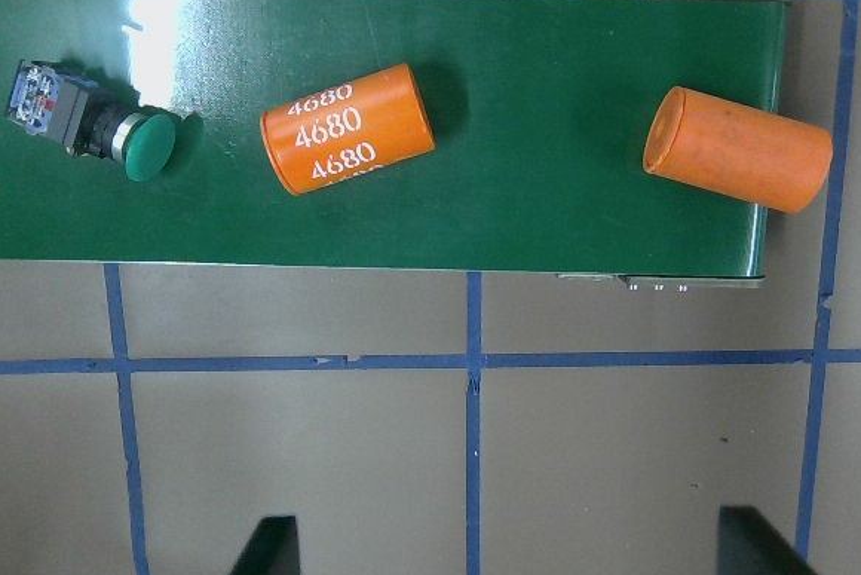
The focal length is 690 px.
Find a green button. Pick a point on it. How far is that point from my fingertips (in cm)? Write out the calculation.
Where the fingertips would meet: at (503, 526), depth ≈ 16.0 cm
Green button: at (147, 150), depth ≈ 36.9 cm
Forward = object depth − fingertip depth = 36.9 − 16.0 = 20.9 cm
Right of the fingertips ≈ -17.5 cm
Down from the fingertips ≈ -12.6 cm
Distance = √(forward² + right² + down²) = √(20.9² + (-17.5)² + (-12.6)²) = 30.0 cm
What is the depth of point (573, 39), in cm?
37.2
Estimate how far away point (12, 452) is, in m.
0.49
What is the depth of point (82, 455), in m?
0.49
